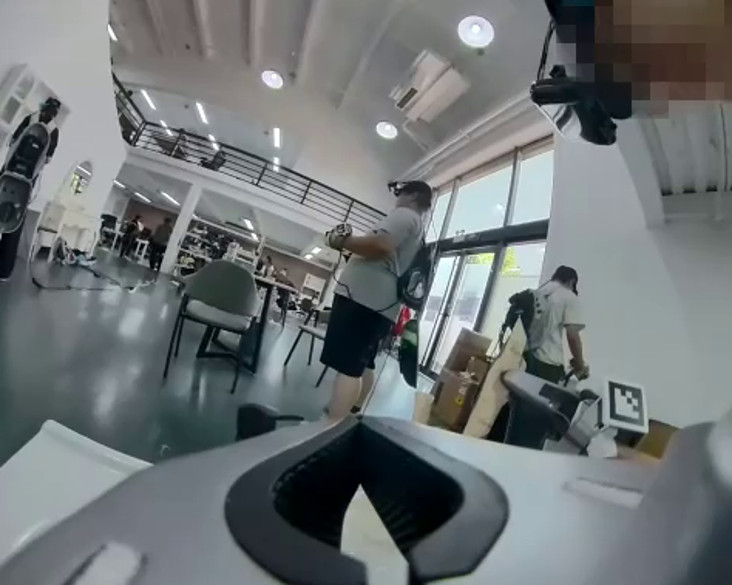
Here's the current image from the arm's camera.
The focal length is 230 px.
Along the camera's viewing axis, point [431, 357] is 4.02 m out.
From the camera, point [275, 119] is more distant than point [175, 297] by 2.65 m.
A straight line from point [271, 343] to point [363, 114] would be 6.19 m long.
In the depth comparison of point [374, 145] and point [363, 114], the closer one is point [363, 114].
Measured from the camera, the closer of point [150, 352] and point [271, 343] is point [150, 352].
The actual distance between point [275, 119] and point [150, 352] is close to 7.03 m.
